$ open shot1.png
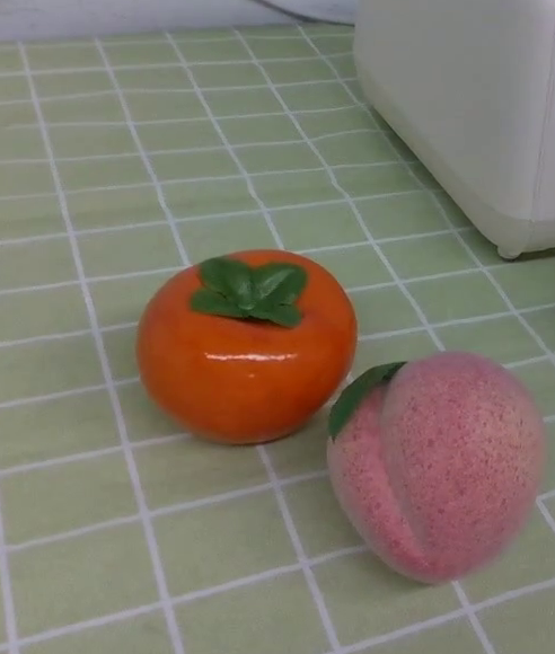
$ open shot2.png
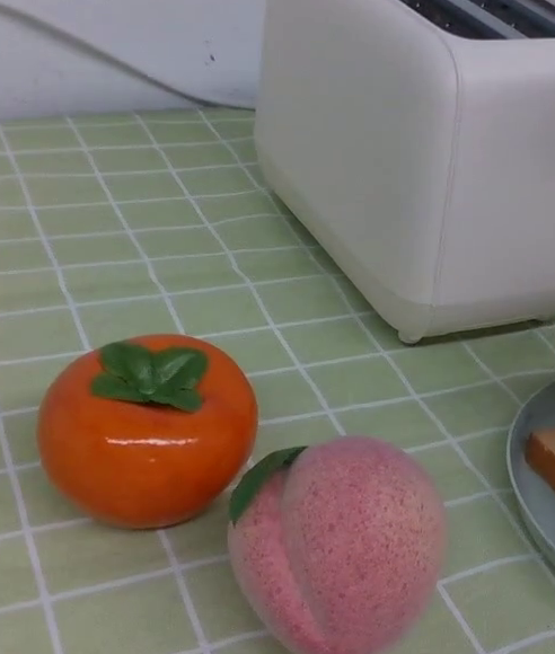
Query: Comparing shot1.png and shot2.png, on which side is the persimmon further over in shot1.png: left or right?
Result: Right.
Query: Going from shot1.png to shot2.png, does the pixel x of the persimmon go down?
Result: Yes.
